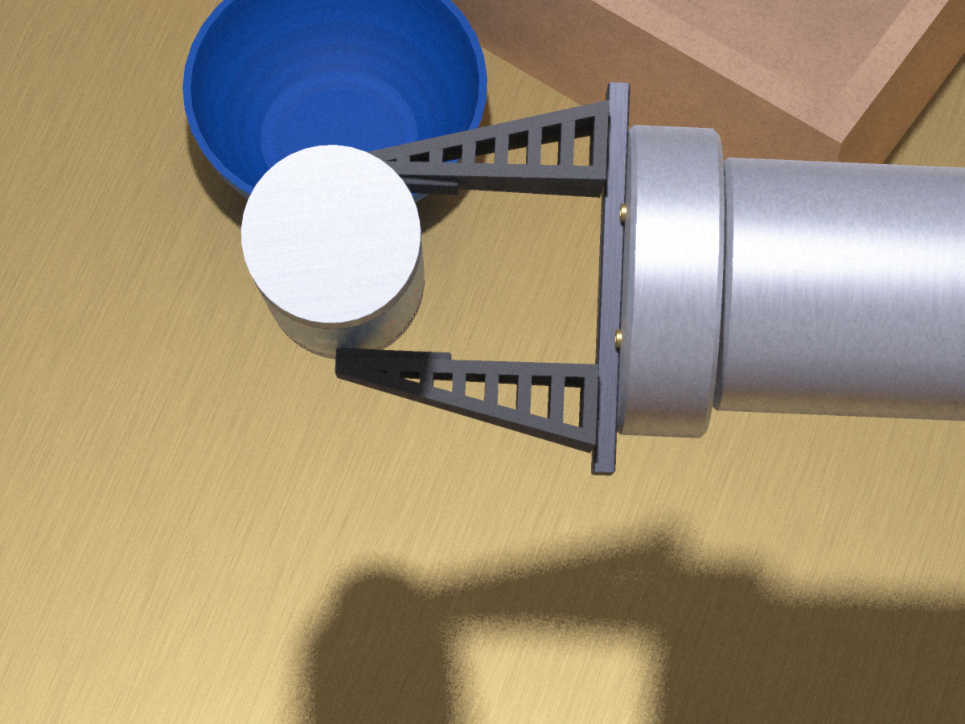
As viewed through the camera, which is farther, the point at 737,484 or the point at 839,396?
the point at 737,484

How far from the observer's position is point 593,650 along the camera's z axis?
1.15 metres

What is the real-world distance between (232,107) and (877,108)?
0.815 feet

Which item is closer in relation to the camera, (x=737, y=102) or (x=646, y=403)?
(x=646, y=403)

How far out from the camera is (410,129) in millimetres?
1240

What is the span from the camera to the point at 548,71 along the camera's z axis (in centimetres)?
124.6

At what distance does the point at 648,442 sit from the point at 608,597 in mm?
64

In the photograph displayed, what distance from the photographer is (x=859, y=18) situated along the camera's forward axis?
1.27m

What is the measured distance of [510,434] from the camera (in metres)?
1.18

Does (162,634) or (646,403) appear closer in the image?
(646,403)

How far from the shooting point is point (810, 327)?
0.83 meters

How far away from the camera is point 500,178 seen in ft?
2.81

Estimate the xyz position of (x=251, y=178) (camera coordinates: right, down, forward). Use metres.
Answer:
(-0.088, -0.070, 1.218)

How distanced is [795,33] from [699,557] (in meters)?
0.23

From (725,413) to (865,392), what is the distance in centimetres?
34.5

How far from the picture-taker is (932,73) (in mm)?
1230

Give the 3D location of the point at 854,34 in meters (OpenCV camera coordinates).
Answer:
(0.147, -0.130, 1.263)

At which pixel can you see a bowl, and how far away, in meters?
(328,80), 1.251 meters
